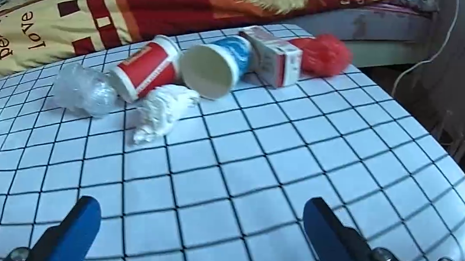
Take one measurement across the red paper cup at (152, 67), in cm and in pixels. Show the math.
Real span ≈ 9.2 cm
Edge pixels: (118, 92), (179, 50)
Span in the image = √((179 − 118)² + (92 − 50)²) = 74 px
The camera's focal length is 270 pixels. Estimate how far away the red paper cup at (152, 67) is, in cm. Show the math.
Distance = focal length × real span / span in the image = 270 × 9.2 / 74 = 33.6 cm
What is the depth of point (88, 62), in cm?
45.4
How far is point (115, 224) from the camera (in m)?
0.202
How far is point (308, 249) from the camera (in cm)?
17.0
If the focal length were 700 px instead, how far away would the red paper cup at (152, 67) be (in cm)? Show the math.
Distance = focal length × real span / span in the image = 700 × 9.2 / 74 = 87.0 cm
